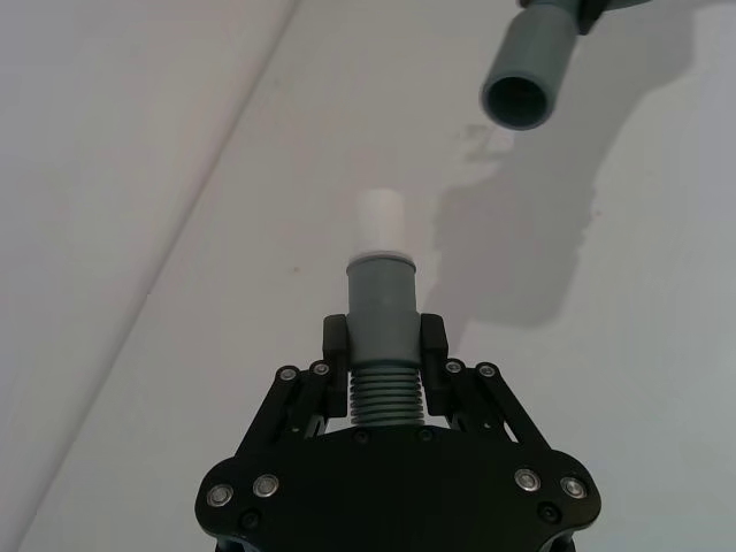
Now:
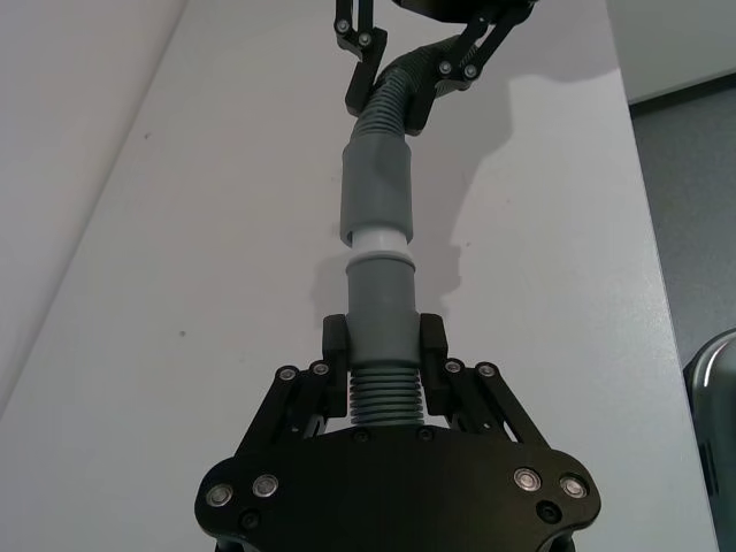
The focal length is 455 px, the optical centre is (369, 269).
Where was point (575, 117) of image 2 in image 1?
out of view
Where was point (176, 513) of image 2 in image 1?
hidden
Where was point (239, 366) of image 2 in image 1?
hidden
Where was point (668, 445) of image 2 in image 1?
out of view
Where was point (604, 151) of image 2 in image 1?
out of view
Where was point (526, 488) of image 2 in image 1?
on the gripper
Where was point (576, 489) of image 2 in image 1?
on the gripper
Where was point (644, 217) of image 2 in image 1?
out of view
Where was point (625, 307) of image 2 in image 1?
out of view
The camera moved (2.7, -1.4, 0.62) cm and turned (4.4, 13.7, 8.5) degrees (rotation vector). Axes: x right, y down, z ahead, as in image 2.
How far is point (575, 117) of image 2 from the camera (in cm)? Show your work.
In image 1: out of view, so can't triangulate
Estimated depth ~ 35.9 cm
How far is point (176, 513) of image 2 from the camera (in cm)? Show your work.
In image 1: hidden, so can't triangulate
Estimated depth ~ 29.4 cm
